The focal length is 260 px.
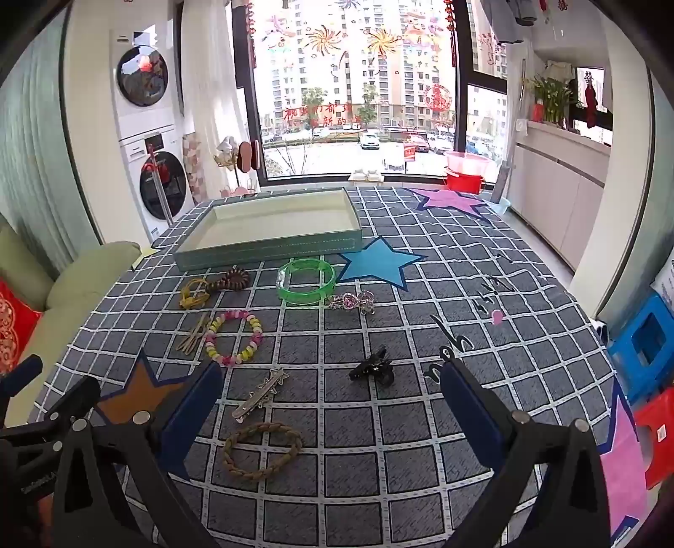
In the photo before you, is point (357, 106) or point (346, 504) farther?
point (357, 106)

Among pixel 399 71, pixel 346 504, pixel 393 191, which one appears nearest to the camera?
pixel 346 504

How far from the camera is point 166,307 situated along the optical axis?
0.982 ft

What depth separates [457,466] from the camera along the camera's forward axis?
138 mm

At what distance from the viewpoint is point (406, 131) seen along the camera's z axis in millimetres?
1796

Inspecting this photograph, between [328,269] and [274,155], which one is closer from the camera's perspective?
[328,269]

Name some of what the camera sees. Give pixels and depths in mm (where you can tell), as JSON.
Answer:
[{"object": "worktop", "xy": [421, 422], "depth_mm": 172}, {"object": "green bangle", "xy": [306, 280]}, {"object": "tray", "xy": [270, 249], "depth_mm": 353}]

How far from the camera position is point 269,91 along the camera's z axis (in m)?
1.648

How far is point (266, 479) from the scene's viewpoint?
0.469 ft

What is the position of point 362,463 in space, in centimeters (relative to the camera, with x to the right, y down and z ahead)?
(2.3, 12.4, 15.2)

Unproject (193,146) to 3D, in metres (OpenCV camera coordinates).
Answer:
(-1.047, -1.080, 1.572)

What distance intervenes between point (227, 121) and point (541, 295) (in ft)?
7.446

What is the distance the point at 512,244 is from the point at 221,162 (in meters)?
2.000

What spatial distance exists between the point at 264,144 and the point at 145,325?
2160 millimetres

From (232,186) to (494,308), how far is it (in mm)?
2145

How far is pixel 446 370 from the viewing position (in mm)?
95

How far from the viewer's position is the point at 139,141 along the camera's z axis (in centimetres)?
107.9

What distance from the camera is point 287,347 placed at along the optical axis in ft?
0.792
